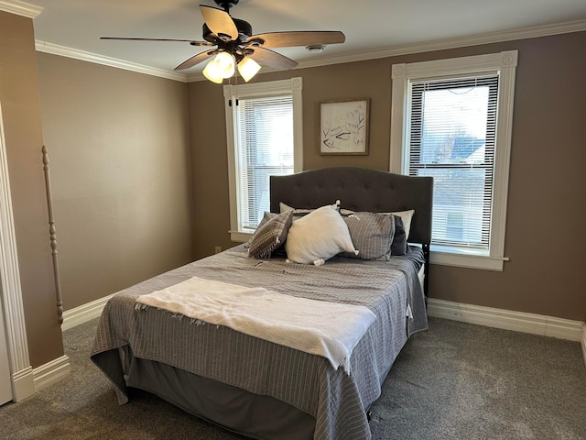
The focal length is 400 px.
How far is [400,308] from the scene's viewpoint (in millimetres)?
2561

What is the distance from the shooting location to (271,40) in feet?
7.36

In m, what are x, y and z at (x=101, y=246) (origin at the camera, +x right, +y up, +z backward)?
(-1.84, -0.25, -3.80)

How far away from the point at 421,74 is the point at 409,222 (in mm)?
1281

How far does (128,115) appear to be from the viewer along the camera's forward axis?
13.0 feet

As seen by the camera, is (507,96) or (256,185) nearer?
(507,96)

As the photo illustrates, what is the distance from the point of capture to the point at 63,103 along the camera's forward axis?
3.39 m

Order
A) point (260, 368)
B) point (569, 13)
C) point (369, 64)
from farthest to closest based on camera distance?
point (369, 64)
point (569, 13)
point (260, 368)

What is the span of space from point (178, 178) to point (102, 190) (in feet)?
3.25

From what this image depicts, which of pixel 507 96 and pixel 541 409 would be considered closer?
pixel 541 409

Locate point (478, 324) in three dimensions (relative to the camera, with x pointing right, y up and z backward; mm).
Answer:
(1624, -918, -3480)

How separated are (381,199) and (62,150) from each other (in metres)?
2.79

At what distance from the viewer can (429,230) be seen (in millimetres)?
3420

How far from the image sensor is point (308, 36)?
2.17 metres

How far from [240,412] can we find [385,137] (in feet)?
8.64

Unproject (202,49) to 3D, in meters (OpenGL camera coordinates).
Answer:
(-0.76, 1.44, -3.36)

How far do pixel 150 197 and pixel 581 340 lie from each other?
4.11 m

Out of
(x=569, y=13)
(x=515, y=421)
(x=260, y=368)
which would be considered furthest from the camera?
(x=569, y=13)

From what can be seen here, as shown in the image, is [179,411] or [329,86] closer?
[179,411]

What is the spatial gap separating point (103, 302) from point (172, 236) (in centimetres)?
106

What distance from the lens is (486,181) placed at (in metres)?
3.37

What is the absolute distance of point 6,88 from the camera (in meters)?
2.41

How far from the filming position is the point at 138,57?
12.1ft
